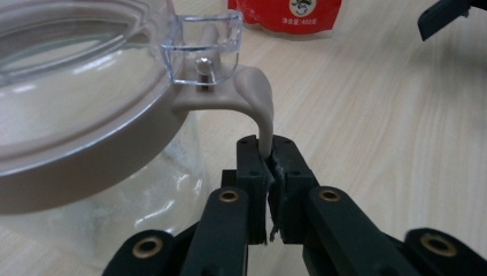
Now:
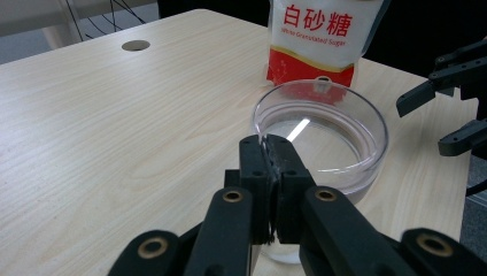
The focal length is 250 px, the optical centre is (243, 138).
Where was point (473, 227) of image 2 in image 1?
hidden
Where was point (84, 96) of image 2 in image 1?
out of view
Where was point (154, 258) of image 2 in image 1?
on the gripper
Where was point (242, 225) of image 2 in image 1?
on the gripper
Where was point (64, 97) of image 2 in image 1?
out of view
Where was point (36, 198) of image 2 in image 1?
out of view
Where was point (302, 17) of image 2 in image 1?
out of view
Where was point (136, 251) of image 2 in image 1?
on the gripper
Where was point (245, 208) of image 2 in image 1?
on the gripper
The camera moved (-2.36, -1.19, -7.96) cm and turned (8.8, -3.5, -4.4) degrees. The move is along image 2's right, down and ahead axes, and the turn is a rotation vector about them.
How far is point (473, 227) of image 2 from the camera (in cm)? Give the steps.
Match in image 1: hidden, so can't triangulate
Depth: about 89.1 cm
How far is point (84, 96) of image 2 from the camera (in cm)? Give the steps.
Match in image 1: out of view, so can't triangulate
Depth: about 32.8 cm
